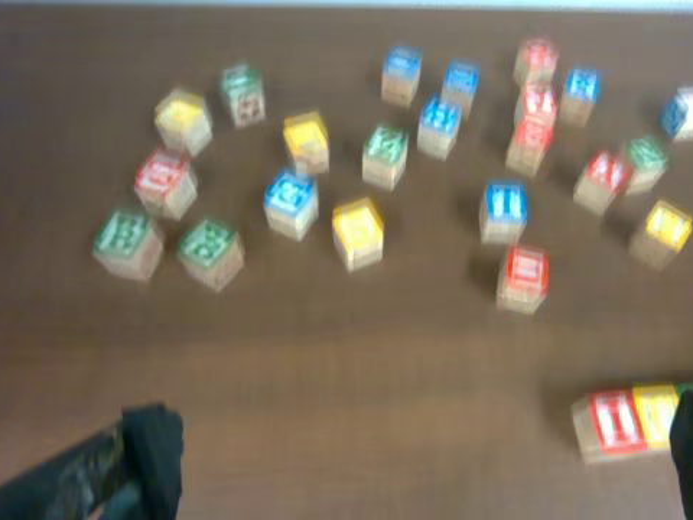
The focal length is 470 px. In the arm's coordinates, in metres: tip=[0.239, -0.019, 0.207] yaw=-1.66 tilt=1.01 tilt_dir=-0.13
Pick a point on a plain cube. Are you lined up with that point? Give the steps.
Plain cube: at (127, 243)
Going straight down, the gripper lands at: (383, 505)
Offset right in the image ≈ -0.185 m
Offset up in the image ≈ 0.157 m
Image right, in the arm's axes = (cos(yaw), sin(yaw)) = (cos(-1.66), sin(-1.66)) = (-0.089, -0.996)
Image up, in the arm's axes = (-sin(yaw), cos(yaw)) = (0.996, -0.089)
Move = offset right × image right + offset up × image up = -0.185 × (-0.089, -0.996) + 0.157 × (0.996, -0.089) = (0.173, 0.170) m
Target = tip + move = (0.239, -0.019) + (0.173, 0.170) = (0.412, 0.151) m
Length of the move = √(0.173² + 0.170²) = 0.243 m
Lined up (within 0.02 m)? 0.243 ≥ 0.02, so no
